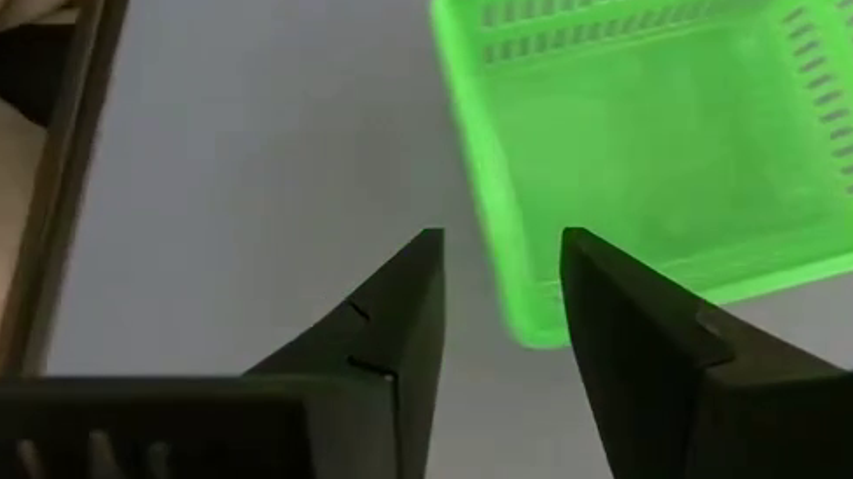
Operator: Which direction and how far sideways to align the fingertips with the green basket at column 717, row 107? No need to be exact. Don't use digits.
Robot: right by ninety millimetres
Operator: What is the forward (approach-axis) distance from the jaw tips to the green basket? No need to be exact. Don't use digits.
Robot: one hundred twenty-three millimetres
